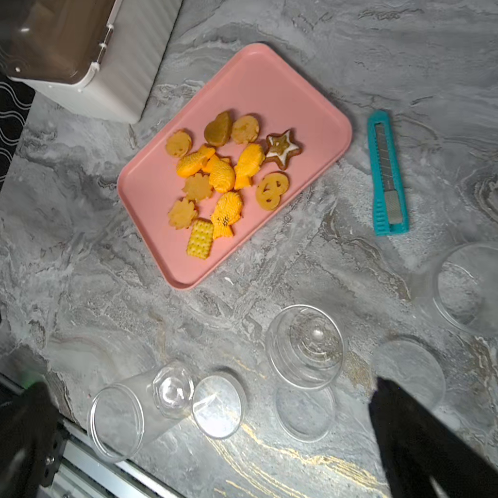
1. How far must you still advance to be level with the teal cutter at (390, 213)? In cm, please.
25.9 cm
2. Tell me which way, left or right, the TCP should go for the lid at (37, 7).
left
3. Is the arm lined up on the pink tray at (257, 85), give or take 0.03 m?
no
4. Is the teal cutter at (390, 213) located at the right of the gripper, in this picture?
yes
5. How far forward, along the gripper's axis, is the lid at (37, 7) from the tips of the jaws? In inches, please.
14.3 in
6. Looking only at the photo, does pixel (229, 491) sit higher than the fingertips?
no
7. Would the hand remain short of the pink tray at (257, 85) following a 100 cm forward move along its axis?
no
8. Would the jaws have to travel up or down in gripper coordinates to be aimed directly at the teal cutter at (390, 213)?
down
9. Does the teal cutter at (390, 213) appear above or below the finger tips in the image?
above
